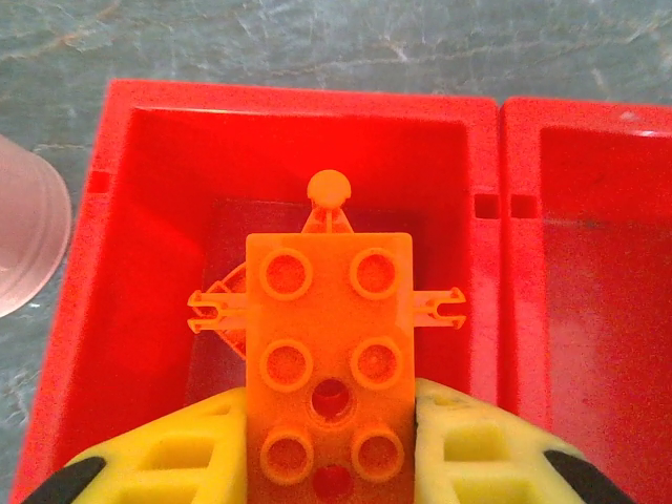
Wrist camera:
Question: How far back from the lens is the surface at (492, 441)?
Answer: Approximately 6.6 centimetres.

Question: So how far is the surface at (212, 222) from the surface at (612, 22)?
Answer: Approximately 23.1 centimetres.

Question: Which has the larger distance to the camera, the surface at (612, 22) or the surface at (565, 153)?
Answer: The surface at (612, 22).

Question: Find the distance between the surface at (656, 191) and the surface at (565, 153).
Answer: Approximately 5.0 centimetres.

